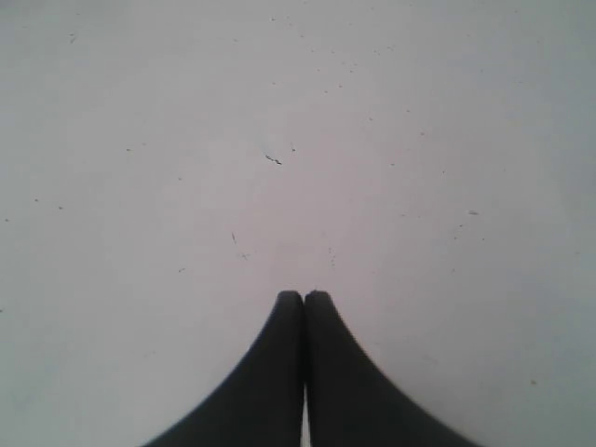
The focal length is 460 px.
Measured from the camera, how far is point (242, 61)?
40.7 cm

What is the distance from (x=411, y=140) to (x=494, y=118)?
2.63 inches

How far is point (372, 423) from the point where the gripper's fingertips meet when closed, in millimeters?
56

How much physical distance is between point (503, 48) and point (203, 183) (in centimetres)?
28.7

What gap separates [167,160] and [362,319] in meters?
0.18

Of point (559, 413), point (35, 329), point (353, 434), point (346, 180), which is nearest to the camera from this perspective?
point (353, 434)

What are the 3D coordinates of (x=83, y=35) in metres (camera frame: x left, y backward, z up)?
(0.207, -0.451, 0.163)

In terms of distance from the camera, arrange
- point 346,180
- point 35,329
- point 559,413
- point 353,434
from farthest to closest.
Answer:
point 346,180
point 35,329
point 559,413
point 353,434

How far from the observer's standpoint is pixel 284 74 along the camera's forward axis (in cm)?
39.1

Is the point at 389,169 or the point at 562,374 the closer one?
the point at 562,374

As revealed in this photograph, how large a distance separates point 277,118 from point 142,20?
21.6 cm

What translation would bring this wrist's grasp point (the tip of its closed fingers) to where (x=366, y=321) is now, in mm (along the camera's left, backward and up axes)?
(-35, -119, -30)

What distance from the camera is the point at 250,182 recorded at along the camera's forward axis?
30.8 centimetres

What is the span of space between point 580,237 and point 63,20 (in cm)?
49.6

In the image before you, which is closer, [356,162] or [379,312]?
[379,312]

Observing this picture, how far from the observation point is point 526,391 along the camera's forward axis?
0.21 m

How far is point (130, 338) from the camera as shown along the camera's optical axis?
240mm

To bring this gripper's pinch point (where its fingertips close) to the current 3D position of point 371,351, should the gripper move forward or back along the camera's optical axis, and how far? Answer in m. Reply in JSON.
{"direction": "forward", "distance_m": 0.110}

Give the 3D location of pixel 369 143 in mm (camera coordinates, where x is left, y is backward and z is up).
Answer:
(-52, -329, 42)

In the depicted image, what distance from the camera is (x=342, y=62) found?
15.76 inches

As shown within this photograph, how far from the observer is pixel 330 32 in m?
0.43

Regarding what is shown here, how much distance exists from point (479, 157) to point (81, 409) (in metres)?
0.28

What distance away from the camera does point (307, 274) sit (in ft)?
0.85

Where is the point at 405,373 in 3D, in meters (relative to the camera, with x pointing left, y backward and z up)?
(-0.052, -0.221, -0.082)

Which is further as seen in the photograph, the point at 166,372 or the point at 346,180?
the point at 346,180

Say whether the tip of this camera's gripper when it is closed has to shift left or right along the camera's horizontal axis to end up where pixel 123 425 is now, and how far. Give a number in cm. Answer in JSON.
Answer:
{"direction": "left", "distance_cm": 8.1}

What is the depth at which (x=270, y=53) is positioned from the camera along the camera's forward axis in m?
0.41
